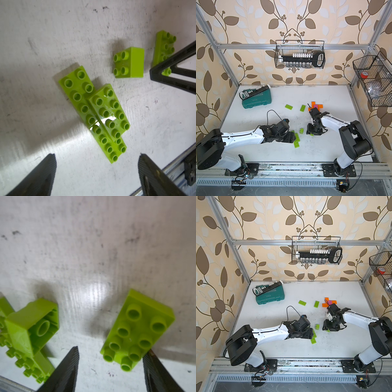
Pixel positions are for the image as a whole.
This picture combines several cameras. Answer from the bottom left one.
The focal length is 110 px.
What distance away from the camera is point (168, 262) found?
0.061m

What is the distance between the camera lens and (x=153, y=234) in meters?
0.059

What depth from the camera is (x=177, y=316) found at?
7.3 centimetres

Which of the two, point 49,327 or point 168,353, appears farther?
point 49,327

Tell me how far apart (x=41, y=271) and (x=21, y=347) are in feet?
0.201

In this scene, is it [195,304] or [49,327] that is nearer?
[195,304]

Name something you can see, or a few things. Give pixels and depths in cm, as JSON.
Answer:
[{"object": "green brick", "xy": [136, 331], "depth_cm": 7.7}]

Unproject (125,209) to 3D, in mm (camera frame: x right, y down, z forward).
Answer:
(16, -44, 59)

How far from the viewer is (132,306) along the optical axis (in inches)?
2.68

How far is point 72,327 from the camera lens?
0.116 m

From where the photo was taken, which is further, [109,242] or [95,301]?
[95,301]

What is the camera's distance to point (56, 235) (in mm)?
80

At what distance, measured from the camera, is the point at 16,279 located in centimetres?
11.4

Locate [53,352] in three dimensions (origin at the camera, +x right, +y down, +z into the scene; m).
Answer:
(-0.054, 0.068, 0.147)

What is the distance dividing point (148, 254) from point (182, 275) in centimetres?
2.4

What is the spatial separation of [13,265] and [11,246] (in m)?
0.015

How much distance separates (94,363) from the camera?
129 millimetres
